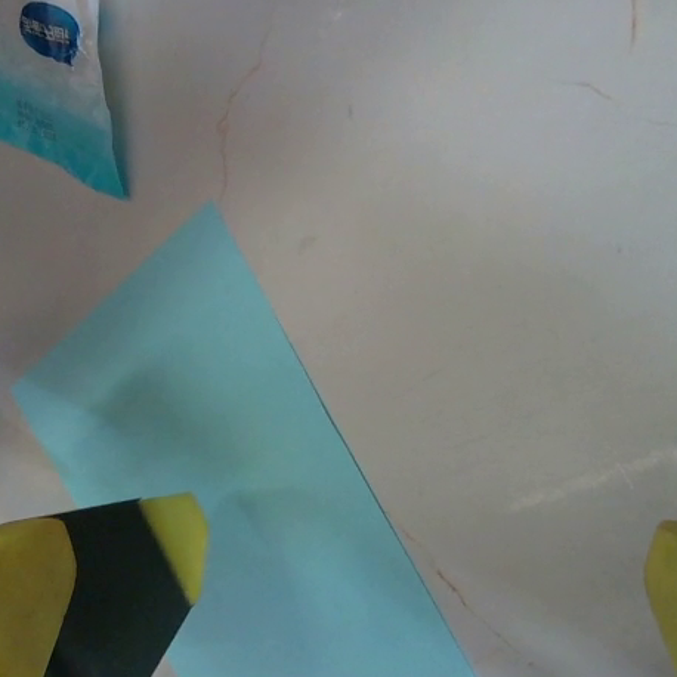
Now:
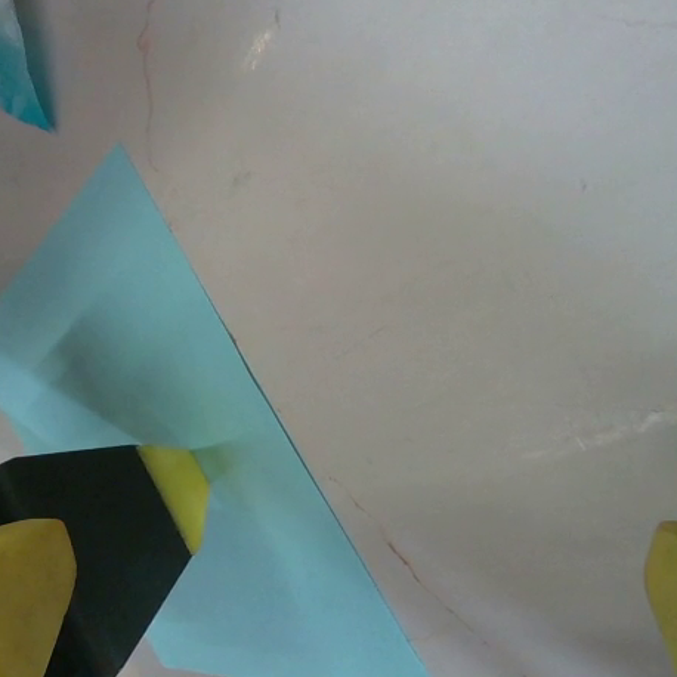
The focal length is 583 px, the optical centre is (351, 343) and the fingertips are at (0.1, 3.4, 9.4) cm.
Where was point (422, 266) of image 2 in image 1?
[474, 316]
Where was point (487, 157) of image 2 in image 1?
[534, 227]
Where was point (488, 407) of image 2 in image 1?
[535, 439]
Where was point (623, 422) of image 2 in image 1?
[658, 448]
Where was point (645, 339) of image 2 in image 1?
[674, 376]
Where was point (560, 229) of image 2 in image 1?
[598, 285]
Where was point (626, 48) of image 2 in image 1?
[651, 142]
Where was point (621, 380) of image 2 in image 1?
[655, 412]
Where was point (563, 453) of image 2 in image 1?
[605, 477]
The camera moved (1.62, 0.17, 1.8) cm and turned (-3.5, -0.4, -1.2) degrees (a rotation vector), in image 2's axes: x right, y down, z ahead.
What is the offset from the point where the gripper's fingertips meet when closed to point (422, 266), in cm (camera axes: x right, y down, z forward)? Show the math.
Match in image 1: (474, 316)
Lens distortion: small
Without the rotation = (474, 316) rotated by (3.5, 0.4, 1.2) degrees = (480, 283)
Shift in x = 480 - 422 = 58 px
Pixels from centre = 480 - 351 = 129 px
Depth = (focal length * move right - pixels from centre * move ahead) / shift = (583 * 1.62 - 129 * 1.8) / 58 = (944.46 - 232.2) / 58 = 712.26 / 58 = 12.3 cm
Right of the camera = (x - centre x) * depth / focal length = (422 - 351) * 12.3 / 583 = 1.5 cm
Down from the camera = (y - centre y) * depth / focal length = (266 - 343) * 12.3 / 583 = -1.6 cm
From the fingertips = (right, down, depth) - fingertips = (1.5, -1.6, 12.3) - (0.1, 3.4, 9.4) = (1.4, -5.0, 2.9) cm
Between the fingers? no
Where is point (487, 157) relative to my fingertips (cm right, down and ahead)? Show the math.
Match in image 1: (534, 227)
Lens distortion: small
Without the rotation = (534, 227) rotated by (3.5, 0.4, 1.2) degrees = (544, 193)
Shift in x = 544 - 487 = 57 px
Pixels from centre = 544 - 351 = 193 px
Depth = (focal length * move right - pixels from centre * move ahead) / shift = (583 * 1.62 - 193 * 1.8) / 57 = (944.46 - 347.4) / 57 = 597.06 / 57 = 10.5 cm
Right of the camera = (x - centre x) * depth / focal length = (487 - 351) * 10.5 / 583 = 2.4 cm
Down from the camera = (y - centre y) * depth / focal length = (157 - 343) * 10.5 / 583 = -3.3 cm
From the fingertips = (right, down, depth) - fingertips = (2.4, -3.3, 10.5) - (0.1, 3.4, 9.4) = (2.3, -6.7, 1.1) cm
Between the fingers? no
